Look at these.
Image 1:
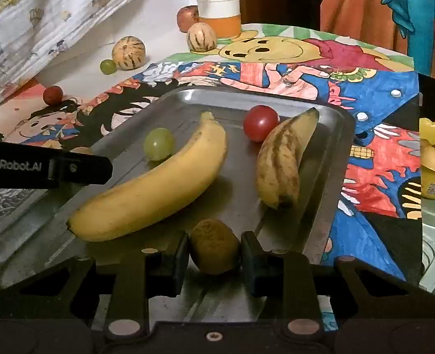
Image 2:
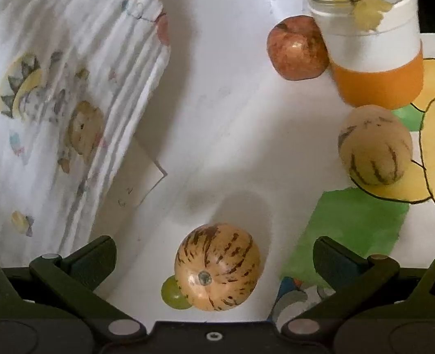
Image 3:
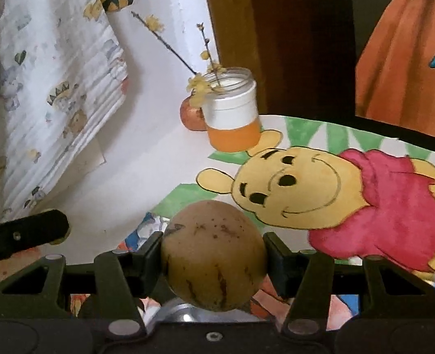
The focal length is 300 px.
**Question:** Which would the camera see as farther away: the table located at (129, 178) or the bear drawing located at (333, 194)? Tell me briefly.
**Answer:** The table sits farther back.

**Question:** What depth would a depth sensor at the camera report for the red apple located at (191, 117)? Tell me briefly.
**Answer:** Its depth is about 19.2 inches.

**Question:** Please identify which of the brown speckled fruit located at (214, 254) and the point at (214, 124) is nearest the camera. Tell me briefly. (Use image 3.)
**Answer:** It's the brown speckled fruit located at (214, 254).

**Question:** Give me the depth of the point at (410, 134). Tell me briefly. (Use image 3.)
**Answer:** About 21.8 inches.

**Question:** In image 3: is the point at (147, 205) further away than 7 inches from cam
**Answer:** Yes

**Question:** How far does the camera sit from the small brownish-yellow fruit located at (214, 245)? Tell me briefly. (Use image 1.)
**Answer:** Approximately 5.1 inches.

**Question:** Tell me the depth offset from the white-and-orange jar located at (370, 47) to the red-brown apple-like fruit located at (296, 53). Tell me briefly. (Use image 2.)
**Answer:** Estimated 3.2 inches.

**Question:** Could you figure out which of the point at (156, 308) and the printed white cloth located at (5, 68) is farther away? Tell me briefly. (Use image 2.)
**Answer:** The point at (156, 308).

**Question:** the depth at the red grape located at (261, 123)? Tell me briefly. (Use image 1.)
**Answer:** It's roughly 9.7 inches from the lens.

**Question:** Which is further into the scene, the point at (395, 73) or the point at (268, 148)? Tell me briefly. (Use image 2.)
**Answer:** Probably the point at (268, 148).

